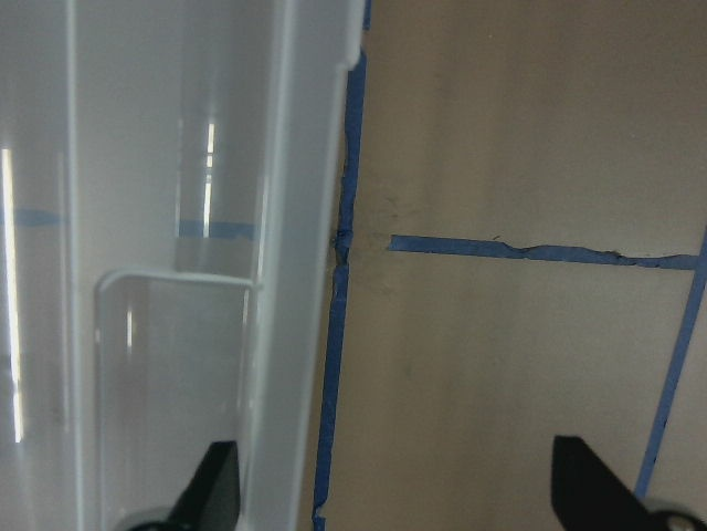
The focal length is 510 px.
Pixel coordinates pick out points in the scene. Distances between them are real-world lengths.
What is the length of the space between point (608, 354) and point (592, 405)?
0.040m

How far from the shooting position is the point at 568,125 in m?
0.306

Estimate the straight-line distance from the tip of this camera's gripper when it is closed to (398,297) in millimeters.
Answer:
172

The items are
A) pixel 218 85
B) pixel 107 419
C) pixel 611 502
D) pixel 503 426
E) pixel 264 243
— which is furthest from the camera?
pixel 503 426

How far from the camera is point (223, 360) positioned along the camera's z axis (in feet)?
1.080

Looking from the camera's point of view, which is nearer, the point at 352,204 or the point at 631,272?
the point at 352,204

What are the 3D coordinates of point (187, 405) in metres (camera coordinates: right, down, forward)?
(-0.114, 0.094, 0.335)

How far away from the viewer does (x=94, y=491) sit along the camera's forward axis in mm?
347

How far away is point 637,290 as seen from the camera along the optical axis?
33.8cm

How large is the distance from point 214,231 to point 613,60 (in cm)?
25.6

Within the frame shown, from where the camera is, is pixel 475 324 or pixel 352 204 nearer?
pixel 352 204

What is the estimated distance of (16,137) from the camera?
0.931ft

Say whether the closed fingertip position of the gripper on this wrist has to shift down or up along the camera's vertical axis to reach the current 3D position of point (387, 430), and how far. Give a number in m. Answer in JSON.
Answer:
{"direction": "down", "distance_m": 0.056}

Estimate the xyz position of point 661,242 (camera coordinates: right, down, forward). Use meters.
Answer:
(0.195, -0.012, 0.331)

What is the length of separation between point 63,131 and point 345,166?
159mm

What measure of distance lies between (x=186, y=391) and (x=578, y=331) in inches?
10.35

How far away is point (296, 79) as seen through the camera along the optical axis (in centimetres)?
28.8

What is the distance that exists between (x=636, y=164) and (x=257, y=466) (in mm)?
317

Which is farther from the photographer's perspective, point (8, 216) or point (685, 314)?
point (685, 314)

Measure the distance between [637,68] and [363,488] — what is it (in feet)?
1.068

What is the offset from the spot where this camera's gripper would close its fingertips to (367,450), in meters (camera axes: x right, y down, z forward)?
(-0.006, 0.071, 0.196)

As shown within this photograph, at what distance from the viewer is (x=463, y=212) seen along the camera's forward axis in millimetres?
316

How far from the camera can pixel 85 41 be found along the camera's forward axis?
274 mm

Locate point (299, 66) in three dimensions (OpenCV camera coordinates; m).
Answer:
(-0.034, -0.109, 0.286)

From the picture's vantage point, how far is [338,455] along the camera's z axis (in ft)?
1.164

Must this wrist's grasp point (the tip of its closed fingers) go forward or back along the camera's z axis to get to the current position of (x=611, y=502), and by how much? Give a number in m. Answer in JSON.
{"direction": "back", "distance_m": 0.048}

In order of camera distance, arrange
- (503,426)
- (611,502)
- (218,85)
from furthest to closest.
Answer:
(503,426) > (218,85) > (611,502)
